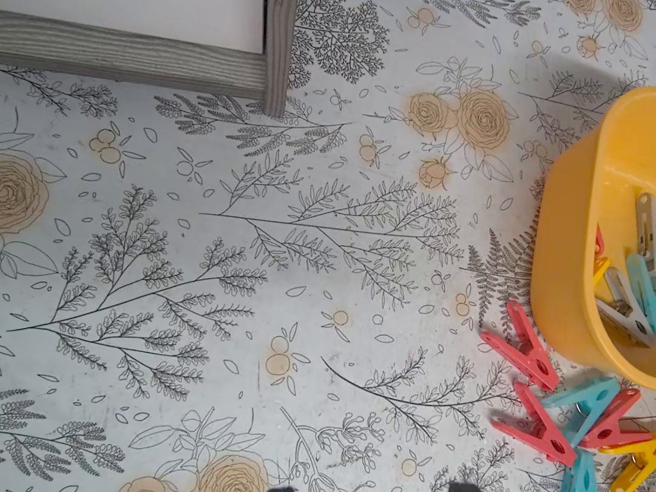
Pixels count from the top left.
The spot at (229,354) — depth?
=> 0.219 meters.
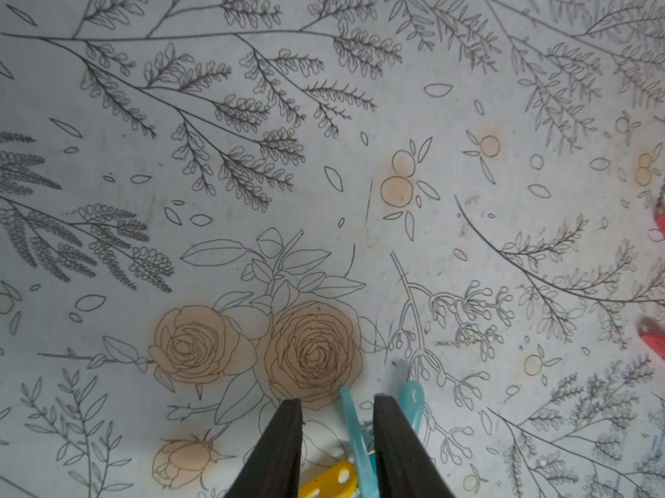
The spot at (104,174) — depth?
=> 0.087 meters.
